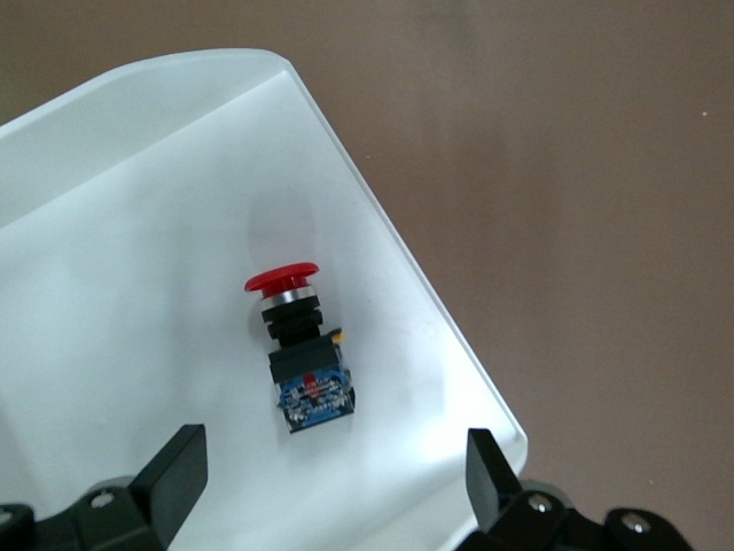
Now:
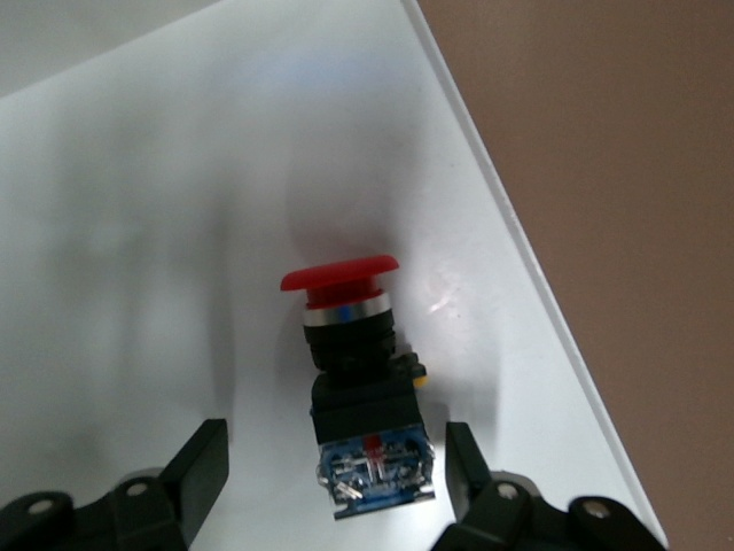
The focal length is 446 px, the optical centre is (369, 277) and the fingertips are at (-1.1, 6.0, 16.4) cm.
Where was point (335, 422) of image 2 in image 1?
[284, 368]
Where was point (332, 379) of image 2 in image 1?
[280, 342]
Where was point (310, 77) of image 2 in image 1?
[257, 160]
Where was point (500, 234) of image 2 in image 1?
[389, 245]
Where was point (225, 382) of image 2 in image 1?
[215, 360]
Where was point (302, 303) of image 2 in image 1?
[260, 298]
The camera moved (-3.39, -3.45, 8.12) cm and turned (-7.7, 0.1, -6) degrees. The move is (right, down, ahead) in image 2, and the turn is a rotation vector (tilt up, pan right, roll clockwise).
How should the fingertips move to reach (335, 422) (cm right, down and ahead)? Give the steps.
Same point in image 1: (284, 368)
Lens distortion: small
Without the rotation = (284, 368) rotated by (7.7, -0.1, 6) degrees = (279, 298)
Shift in y = 298 - 422 = -124 px
Pixels from centre = 298 - 277 = 21 px
Depth = (focal length * move down - pixels from centre * move ahead) / shift = (446 * (-3.45) - 21 * 8.12) / (-124) = (-1538.7 - 170.52) / (-124) = -1709.22 / (-124) = 13.8 cm
Right of the camera = (x - centre x) * depth / focal length = (335 - 369) * 13.8 / 446 = -1.1 cm
Down from the camera = (y - centre y) * depth / focal length = (422 - 277) * 13.8 / 446 = 4.5 cm
From the fingertips = (right, down, depth) - fingertips = (-1.1, 4.5, 13.8) - (-1.1, 6.0, 16.4) = (0.0, -1.5, -2.6) cm
Would the fingertips close on that exact spot? maybe
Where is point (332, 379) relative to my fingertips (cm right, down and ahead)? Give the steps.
Same point in image 1: (280, 342)
Lens distortion: small
Without the rotation = (280, 342) rotated by (7.7, -0.1, 6) degrees = (277, 272)
Shift in y = 272 - 379 = -107 px
Pixels from centre = 272 - 277 = -5 px
Depth = (focal length * move down - pixels from centre * move ahead) / shift = (446 * (-3.45) - (-5) * 8.12) / (-107) = (-1538.7 - (-40.6)) / (-107) = -1498.1 / (-107) = 14.0 cm
Right of the camera = (x - centre x) * depth / focal length = (332 - 369) * 14.0 / 446 = -1.2 cm
Down from the camera = (y - centre y) * depth / focal length = (379 - 277) * 14.0 / 446 = 3.2 cm
From the fingertips = (right, down, depth) - fingertips = (-1.2, 3.2, 14.0) - (-1.1, 6.0, 16.4) = (-0.1, -2.8, -2.4) cm
Would the fingertips close on that exact spot? no
